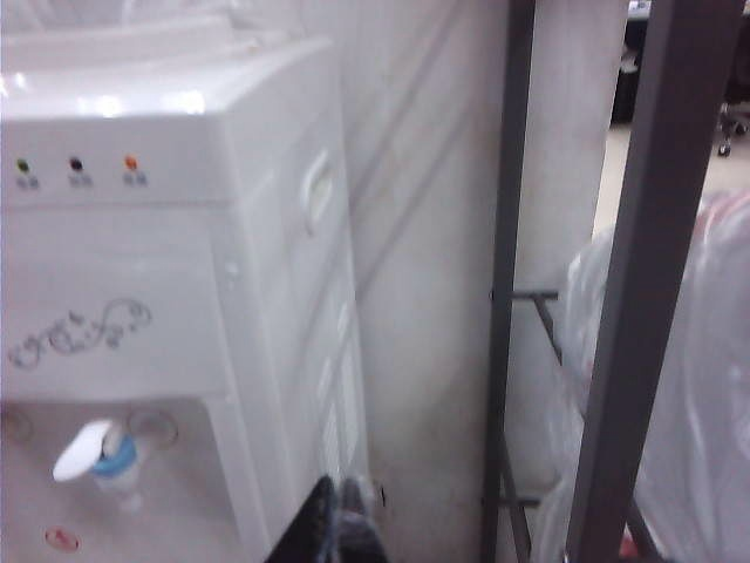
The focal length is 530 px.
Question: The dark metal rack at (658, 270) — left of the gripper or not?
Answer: nope

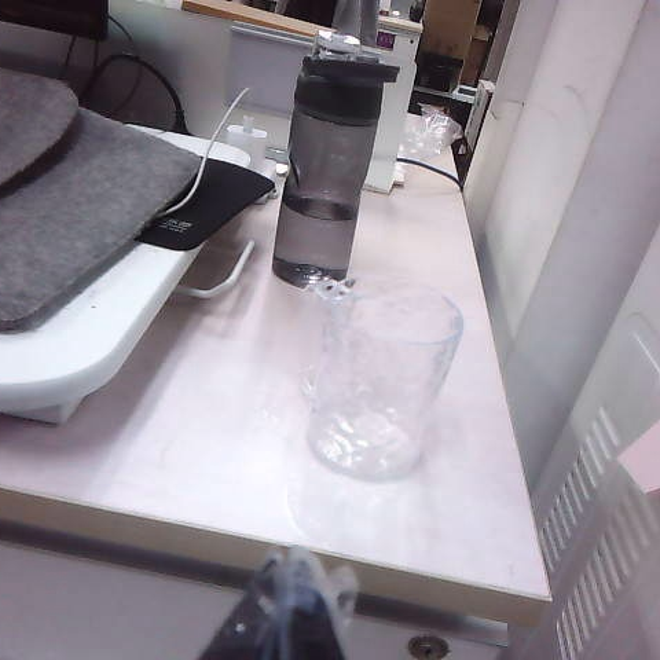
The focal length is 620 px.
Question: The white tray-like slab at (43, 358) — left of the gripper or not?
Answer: yep

